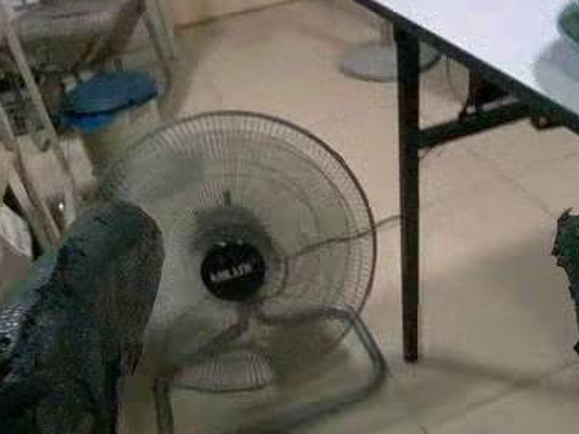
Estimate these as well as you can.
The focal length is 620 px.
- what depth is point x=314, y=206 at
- 88.5cm.
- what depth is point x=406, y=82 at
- 76.2cm.
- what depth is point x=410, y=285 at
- 97.0cm.
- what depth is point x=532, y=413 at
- 96.0cm.
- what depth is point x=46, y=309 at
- 6.9cm.
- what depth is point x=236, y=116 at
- 86.4cm.
